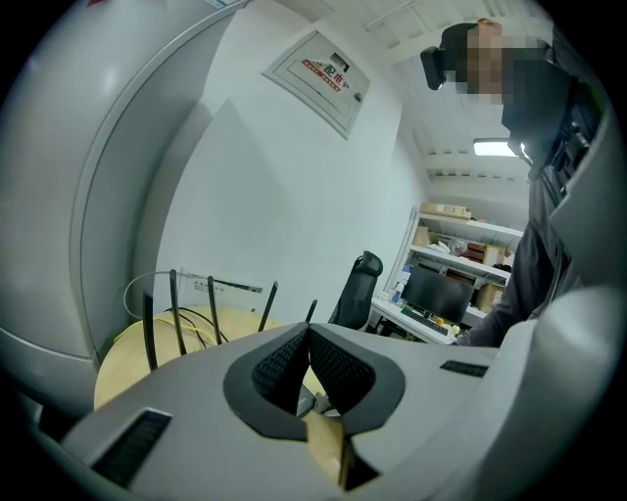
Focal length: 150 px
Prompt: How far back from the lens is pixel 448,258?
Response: Its depth is about 1330 mm.

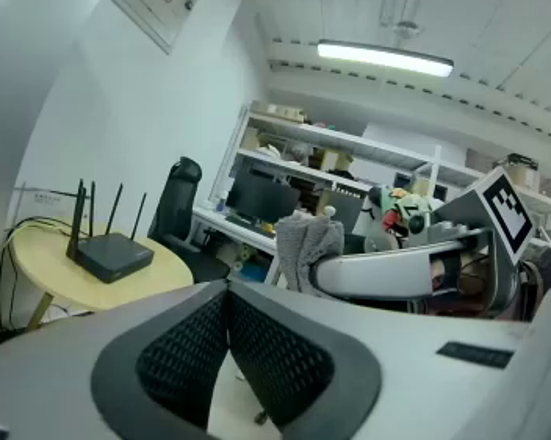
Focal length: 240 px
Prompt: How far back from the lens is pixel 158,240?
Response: Its depth is about 1506 mm.

